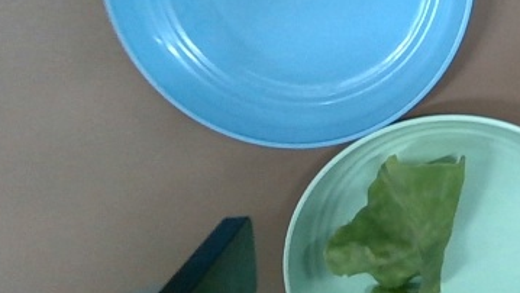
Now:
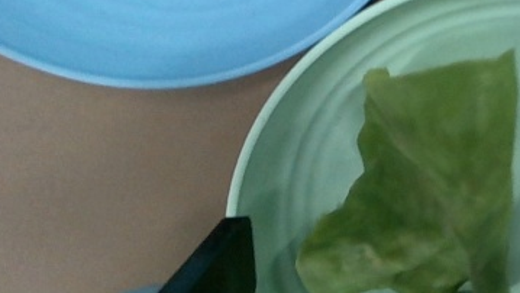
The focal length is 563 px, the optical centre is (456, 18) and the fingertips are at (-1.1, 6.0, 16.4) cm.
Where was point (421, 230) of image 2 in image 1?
[399, 244]
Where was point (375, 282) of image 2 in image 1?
[368, 268]
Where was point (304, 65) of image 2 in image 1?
[351, 149]
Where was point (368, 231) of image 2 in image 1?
[368, 239]
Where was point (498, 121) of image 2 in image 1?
[451, 195]
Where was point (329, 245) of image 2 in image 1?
[344, 244]
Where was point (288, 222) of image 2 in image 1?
[318, 227]
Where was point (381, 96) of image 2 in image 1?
[394, 173]
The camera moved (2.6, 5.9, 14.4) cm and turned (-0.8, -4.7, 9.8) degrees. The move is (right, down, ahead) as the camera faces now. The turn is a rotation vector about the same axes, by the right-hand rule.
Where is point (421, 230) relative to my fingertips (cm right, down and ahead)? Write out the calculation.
Same point in image 1: (399, 244)
Lens distortion: small
Without the rotation = (399, 244) rotated by (0.8, 4.7, -9.8) degrees = (484, 237)
Parallax in x = 484 − 421 = 63 px
Pixels from centre = 484 − 456 = 28 px
Depth = (focal length × move right − pixels from centre × move ahead) ÷ parallax = (563 × 2.6 − 28 × 14.4) ÷ 63 = (1463.8 − 403.2) ÷ 63 = 1060.6 ÷ 63 = 16.8 cm
Right of the camera = (x − centre x) × depth ÷ focal length = (421 − 456) × 16.8 ÷ 563 = -1.0 cm
Down from the camera = (y − centre y) × depth ÷ focal length = (230 − 18) × 16.8 ÷ 563 = 6.3 cm
Offset = (right, down, depth) − fingertips = (-1.0, 6.3, 16.8) − (-1.1, 6.0, 16.4) = (0.1, 0.3, 0.4) cm
Between the fingers? yes
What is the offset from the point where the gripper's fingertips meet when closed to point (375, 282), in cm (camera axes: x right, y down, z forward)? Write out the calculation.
Same point in image 1: (368, 268)
Lens distortion: small
Without the rotation = (368, 268) rotated by (0.8, 4.7, -9.8) degrees = (457, 264)
Parallax in x = 457 − 375 = 82 px
Pixels from centre = 457 − 456 = 1 px
Depth = (focal length × move right − pixels from centre × move ahead) ÷ parallax = (563 × 2.6 − 1 × 14.4) ÷ 82 = (1463.8 − 14.4) ÷ 82 = 1449.4 ÷ 82 = 17.7 cm
Right of the camera = (x − centre x) × depth ÷ focal length = (375 − 456) × 17.7 ÷ 563 = -2.5 cm
Down from the camera = (y − centre y) × depth ÷ focal length = (282 − 18) × 17.7 ÷ 563 = 8.3 cm
Offset = (right, down, depth) − fingertips = (-2.5, 8.3, 17.7) − (-1.1, 6.0, 16.4) = (-1.4, 2.3, 1.3) cm
Between the fingers? no
